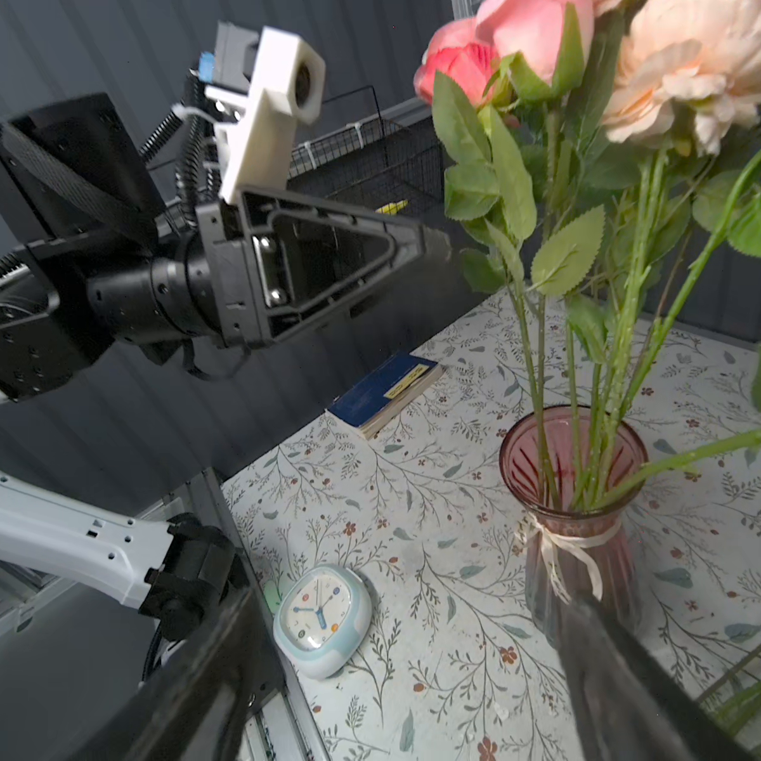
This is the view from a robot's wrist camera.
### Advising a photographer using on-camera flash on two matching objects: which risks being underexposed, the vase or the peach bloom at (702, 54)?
The vase

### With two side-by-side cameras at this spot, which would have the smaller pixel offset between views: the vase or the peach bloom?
The vase

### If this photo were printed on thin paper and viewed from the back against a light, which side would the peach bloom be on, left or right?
Left

